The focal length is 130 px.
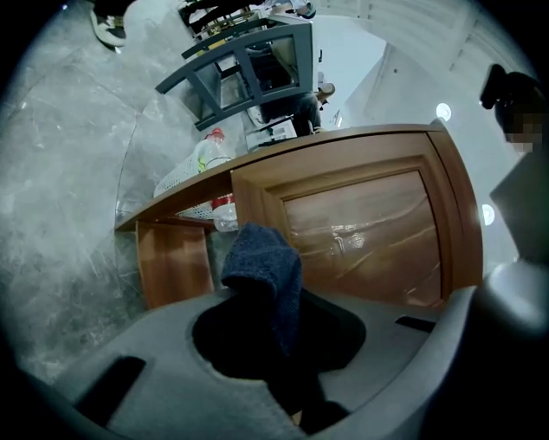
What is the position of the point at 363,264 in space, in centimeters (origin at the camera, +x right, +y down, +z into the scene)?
(8.9, 4.5, 11.4)

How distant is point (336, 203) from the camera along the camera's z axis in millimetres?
126

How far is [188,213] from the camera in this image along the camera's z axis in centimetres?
36.1

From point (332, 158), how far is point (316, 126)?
1193 mm

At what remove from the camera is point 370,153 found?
0.116 m

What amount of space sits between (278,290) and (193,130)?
93.4 cm

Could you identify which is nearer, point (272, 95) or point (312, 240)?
point (312, 240)

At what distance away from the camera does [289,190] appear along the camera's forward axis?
13.1 cm

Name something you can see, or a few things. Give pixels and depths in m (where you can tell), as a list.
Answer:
- dark blue cloth (265, 270)
- brown wooden cabinet door (370, 231): 0.116 m

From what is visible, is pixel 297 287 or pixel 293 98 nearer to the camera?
pixel 297 287

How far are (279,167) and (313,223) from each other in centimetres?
6.7

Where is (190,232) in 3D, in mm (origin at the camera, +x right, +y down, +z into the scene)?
(-255, 39, 357)

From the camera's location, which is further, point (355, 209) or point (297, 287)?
point (355, 209)

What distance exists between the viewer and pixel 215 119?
0.634 meters

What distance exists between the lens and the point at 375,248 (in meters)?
0.113

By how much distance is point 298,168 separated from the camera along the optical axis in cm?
12.8

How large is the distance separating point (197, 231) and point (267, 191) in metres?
0.363

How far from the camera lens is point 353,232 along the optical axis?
4.70 inches
